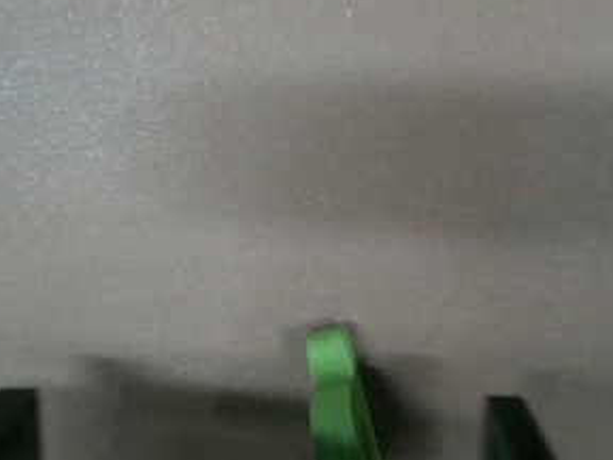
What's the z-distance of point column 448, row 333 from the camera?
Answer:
roughly 169 mm
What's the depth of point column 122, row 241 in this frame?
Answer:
roughly 171 mm
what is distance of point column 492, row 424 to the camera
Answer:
roughly 146 mm
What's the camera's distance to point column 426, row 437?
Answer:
roughly 172 mm
